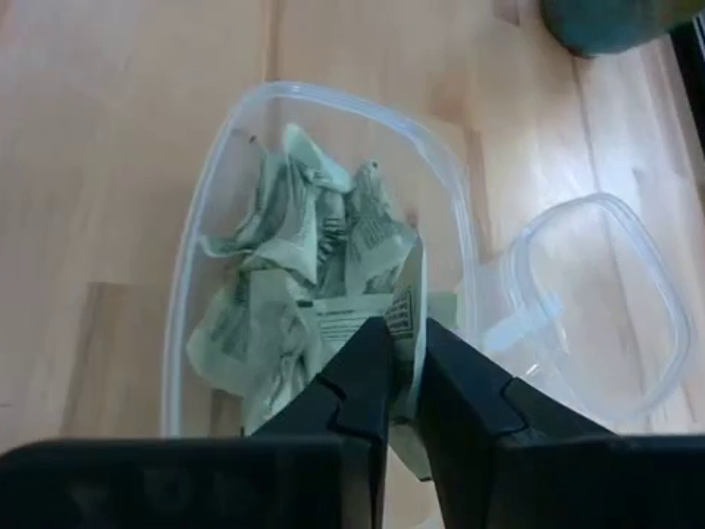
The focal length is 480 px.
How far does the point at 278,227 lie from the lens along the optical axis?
162 millimetres

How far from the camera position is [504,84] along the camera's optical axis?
0.29 m

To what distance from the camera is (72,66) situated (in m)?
0.18

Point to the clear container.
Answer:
[215,175]

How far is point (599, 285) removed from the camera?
26.9cm

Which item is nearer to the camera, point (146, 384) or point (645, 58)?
point (146, 384)

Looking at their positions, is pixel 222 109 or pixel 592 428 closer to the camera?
pixel 592 428

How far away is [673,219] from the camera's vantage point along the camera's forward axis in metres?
0.32

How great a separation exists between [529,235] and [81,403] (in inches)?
8.55

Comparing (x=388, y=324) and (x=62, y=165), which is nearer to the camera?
(x=388, y=324)

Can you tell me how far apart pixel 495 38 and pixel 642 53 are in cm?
16.8

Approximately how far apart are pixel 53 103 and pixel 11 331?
0.08m

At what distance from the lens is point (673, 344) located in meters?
0.28

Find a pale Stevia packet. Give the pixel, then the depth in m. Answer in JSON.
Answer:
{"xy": [404, 318], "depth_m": 0.097}

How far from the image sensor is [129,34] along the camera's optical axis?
19.5cm

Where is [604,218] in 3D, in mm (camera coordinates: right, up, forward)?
(156, 29, 290)

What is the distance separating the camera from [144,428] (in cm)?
15.5

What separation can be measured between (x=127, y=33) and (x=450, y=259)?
0.17 m

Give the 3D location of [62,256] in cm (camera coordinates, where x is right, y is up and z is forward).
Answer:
(-9.6, 0.3, 16.1)
